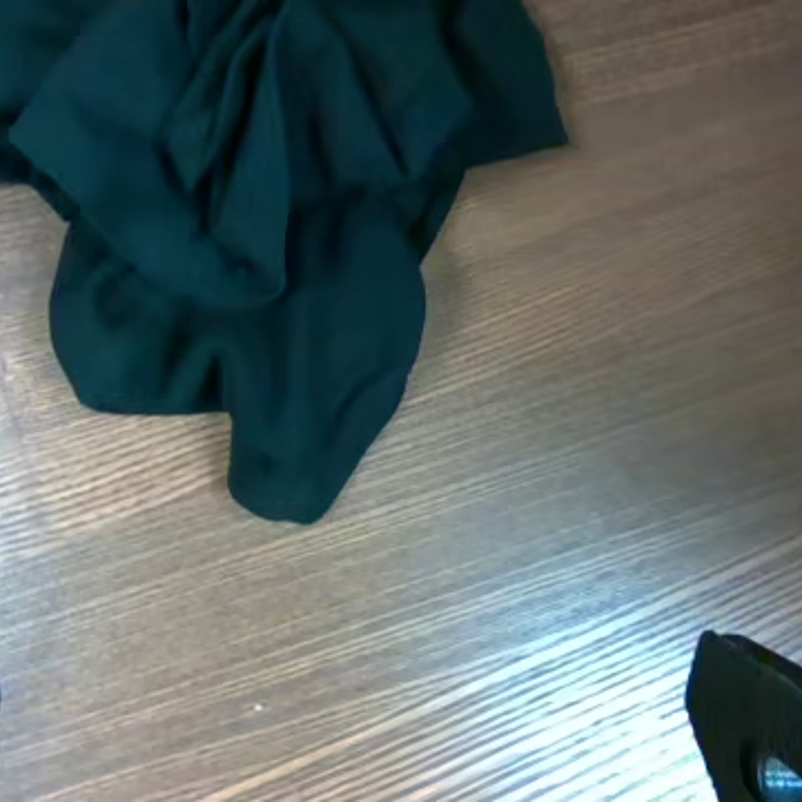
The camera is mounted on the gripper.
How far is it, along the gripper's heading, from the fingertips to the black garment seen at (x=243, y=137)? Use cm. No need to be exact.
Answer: approx. 19cm
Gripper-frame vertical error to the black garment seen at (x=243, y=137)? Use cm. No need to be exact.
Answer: up by 5cm
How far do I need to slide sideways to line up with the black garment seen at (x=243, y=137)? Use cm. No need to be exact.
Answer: left by 4cm
